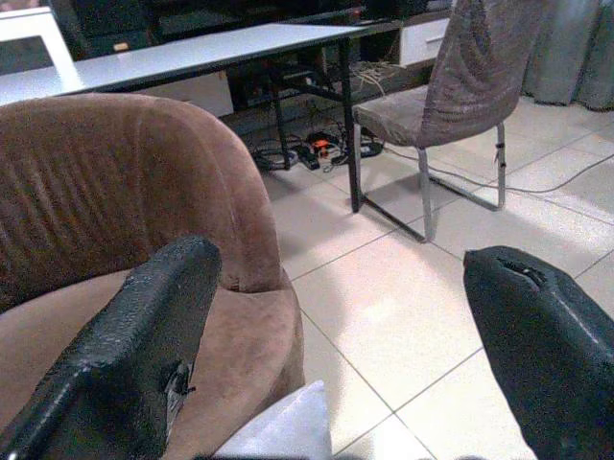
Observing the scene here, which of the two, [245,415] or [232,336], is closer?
[245,415]

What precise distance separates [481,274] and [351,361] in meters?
1.01

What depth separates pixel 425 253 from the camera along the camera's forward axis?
136.3 cm

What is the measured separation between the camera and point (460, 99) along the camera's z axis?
1.13m

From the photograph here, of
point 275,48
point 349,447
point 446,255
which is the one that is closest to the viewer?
point 349,447

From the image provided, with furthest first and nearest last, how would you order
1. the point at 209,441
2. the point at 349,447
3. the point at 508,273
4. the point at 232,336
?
the point at 349,447
the point at 232,336
the point at 209,441
the point at 508,273

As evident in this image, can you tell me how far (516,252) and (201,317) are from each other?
7.4 centimetres

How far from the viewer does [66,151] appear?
30.30 inches

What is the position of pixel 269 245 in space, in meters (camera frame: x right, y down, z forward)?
(-0.075, 0.029, 0.691)

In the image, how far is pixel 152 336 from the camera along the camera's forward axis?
0.211 feet

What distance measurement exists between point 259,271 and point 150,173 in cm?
29.2

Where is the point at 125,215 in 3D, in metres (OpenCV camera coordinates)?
(-0.384, -0.030, 0.801)

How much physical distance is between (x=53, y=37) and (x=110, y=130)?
2.852 feet

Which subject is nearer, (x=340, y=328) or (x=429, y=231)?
(x=340, y=328)

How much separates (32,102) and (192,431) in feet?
2.39

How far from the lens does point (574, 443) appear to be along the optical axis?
0.07 m

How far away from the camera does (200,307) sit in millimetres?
86

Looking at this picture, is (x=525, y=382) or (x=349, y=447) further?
(x=349, y=447)

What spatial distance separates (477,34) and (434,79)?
0.494 feet

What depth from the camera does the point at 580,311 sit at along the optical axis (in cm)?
6.9

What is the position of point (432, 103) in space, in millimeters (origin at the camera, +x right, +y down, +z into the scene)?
(347, -362, 1126)

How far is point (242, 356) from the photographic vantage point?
629mm

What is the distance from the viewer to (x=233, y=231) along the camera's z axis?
2.206ft
